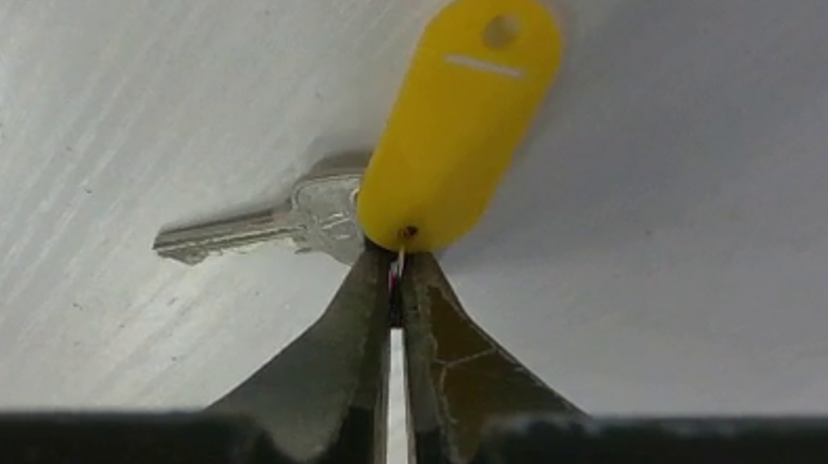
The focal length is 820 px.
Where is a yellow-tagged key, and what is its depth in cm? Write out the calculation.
Pixel: (488, 53)
Opposite edges: (399, 91), (514, 149)
Size in the image = sqrt((514 - 399)^2 + (149 - 91)^2) = 129 px
True size ≈ 2.0 cm
Distance = focal length * true size / size in the image = 820 * 2.0 / 129 = 12.7 cm
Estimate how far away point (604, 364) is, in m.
0.163
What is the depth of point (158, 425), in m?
0.034
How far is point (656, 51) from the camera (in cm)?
12.2
